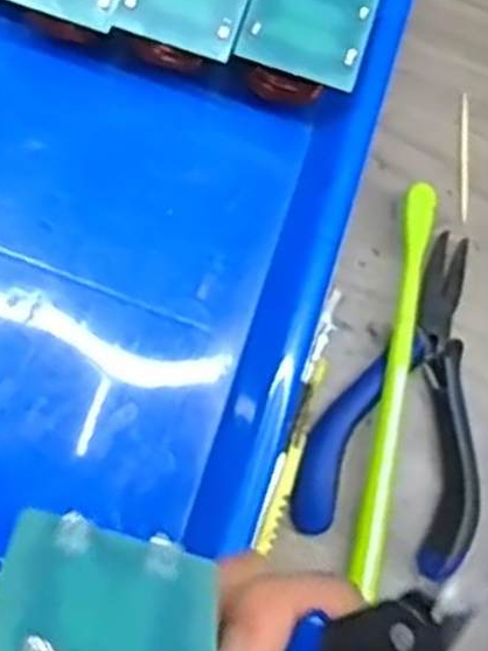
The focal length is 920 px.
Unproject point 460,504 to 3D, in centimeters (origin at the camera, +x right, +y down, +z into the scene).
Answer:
(7.7, 6.2, 36.5)

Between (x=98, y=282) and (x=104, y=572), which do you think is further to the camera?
(x=98, y=282)

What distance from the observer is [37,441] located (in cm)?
34.6

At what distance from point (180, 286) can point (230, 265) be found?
0.074 feet

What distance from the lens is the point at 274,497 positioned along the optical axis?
35.5 centimetres

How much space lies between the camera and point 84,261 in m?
0.362

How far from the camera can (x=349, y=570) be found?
14.04 inches

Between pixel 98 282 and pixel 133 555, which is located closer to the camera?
pixel 133 555

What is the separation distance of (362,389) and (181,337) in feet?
0.232

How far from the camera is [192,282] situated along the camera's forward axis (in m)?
0.369

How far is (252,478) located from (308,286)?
7.2 cm

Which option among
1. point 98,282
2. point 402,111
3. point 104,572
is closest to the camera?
point 104,572

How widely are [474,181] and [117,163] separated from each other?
0.152 metres

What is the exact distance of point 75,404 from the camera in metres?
0.352

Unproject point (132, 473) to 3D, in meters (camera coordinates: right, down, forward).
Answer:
(-0.041, 0.053, 0.351)

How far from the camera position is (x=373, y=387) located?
1.199 ft

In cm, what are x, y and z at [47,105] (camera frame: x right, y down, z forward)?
(-8.1, -9.0, 36.9)

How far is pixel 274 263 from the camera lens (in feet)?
1.219

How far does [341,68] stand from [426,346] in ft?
0.367

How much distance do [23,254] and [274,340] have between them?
103 millimetres

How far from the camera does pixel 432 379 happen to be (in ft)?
1.246

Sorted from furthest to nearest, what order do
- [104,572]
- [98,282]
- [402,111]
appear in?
[402,111]
[98,282]
[104,572]
